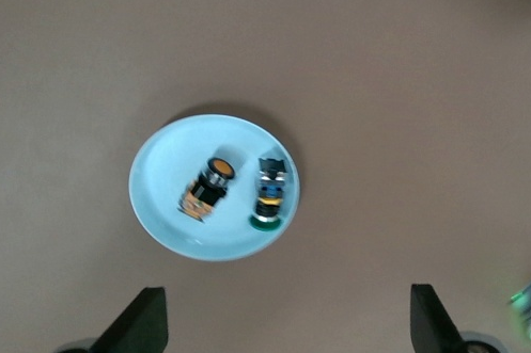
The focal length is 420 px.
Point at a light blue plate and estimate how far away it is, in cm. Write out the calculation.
Position in the image: (170, 159)
Opposite edges: (129, 188), (299, 188)
Size in the image = 299 − 129 = 170 px
Actual size ≈ 18.7 cm
Distance from the camera = focal length × actual size ÷ size in the image = 420 × 18.7 ÷ 170 = 46.2 cm
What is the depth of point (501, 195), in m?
0.54
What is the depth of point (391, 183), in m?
0.51
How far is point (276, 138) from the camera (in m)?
0.47
